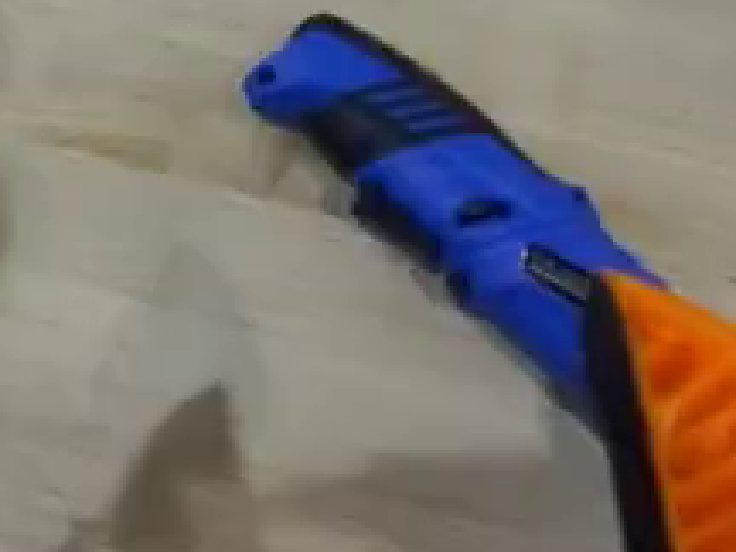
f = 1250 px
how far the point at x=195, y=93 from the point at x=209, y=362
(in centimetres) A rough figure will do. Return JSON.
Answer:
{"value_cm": 10}
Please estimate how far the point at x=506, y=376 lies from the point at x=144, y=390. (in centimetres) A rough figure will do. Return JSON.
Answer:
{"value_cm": 12}
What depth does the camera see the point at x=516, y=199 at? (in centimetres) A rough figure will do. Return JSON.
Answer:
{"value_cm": 40}
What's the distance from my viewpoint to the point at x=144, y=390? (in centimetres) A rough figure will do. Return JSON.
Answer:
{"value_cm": 42}
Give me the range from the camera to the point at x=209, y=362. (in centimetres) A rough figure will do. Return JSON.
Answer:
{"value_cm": 42}
